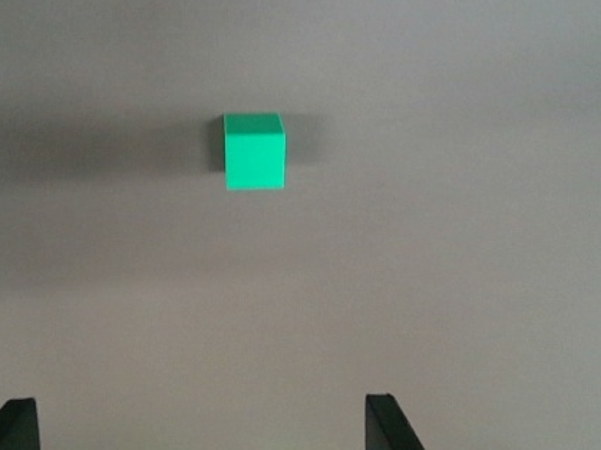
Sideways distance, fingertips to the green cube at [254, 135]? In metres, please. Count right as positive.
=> +0.021
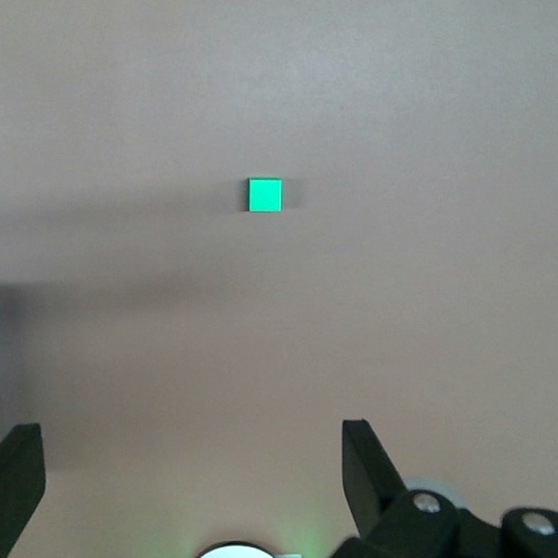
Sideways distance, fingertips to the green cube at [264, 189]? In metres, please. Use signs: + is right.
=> +0.055
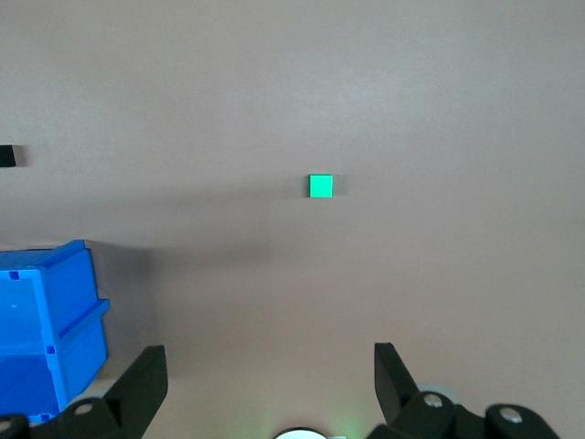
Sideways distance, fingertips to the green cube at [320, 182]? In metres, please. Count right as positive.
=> +0.055
